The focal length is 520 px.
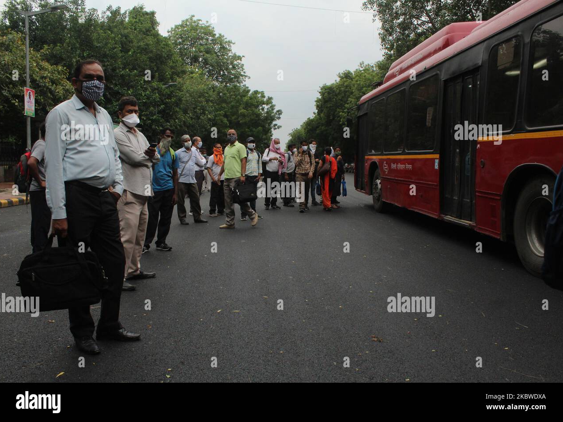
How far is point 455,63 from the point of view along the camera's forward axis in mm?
8183

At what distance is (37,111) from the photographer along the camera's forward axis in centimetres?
2397

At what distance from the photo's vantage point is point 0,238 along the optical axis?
9.10 meters

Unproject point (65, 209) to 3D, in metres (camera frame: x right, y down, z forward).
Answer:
(-1.46, -0.01, 3.51)

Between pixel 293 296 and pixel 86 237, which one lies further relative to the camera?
pixel 293 296

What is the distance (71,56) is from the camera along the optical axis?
3025 cm

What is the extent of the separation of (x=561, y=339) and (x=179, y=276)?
13.2ft

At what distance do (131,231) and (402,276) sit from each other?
315 cm

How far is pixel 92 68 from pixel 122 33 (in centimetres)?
3405

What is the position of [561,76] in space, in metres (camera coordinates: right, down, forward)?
(2.92, -1.41, 5.44)

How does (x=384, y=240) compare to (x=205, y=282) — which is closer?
(x=205, y=282)

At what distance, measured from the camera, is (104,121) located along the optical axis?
394 cm

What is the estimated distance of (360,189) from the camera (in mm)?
15183

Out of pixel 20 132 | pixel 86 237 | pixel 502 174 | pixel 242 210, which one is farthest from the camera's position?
pixel 20 132

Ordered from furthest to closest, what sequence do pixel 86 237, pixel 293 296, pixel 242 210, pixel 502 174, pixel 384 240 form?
1. pixel 242 210
2. pixel 384 240
3. pixel 502 174
4. pixel 293 296
5. pixel 86 237

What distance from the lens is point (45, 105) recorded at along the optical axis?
22.9 meters

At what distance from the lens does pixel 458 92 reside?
8.17 meters

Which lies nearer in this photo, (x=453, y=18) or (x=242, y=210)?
(x=242, y=210)

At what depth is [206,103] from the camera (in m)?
45.4

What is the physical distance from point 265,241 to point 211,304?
384 centimetres

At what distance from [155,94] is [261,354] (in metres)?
31.4

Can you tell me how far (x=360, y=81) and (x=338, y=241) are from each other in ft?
170

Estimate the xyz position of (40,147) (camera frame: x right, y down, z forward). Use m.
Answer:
(-2.86, -0.76, 6.15)
